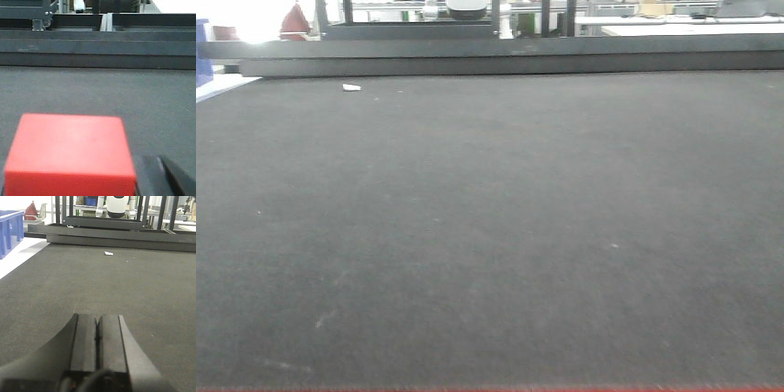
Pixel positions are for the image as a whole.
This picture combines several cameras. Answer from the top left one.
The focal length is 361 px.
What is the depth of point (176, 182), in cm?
9.5
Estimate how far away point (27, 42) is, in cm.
99.0
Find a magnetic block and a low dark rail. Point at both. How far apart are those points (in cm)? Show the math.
Magnetic block: pixel (71, 191), depth ≈ 8.9 cm
Low dark rail: pixel (64, 51), depth ≈ 98.2 cm
Gap in the image plane ≈ 11.3 cm
Depth gap = 98.2 - 8.9 = 89.3 cm
Distance = √(gap in the image plane² + depth gap²) = √(11.3² + 89.3²) = 90.0 cm
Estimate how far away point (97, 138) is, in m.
0.101
